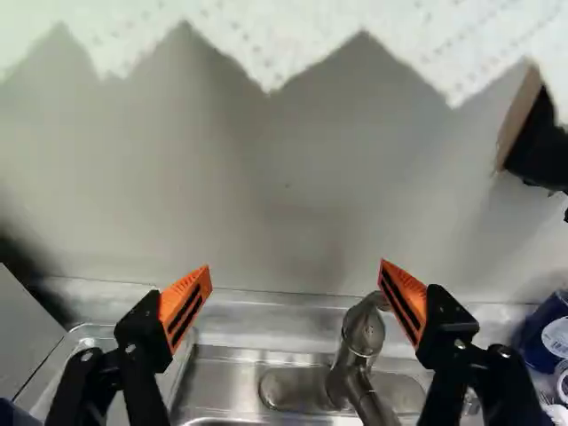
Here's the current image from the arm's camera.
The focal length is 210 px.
[request] In the actual world, the spot at (437, 129) is how far from the spot at (59, 74)? I need it in centimetres.
[reply] 39.7
[request] Do you think the spot at (59, 74) or the spot at (452, 344) is closer to the camera?
[reply] spot at (452, 344)
[request] How far is the spot at (437, 129) from me, looking through this camera? I need it in centimetres.
[reply] 22.2
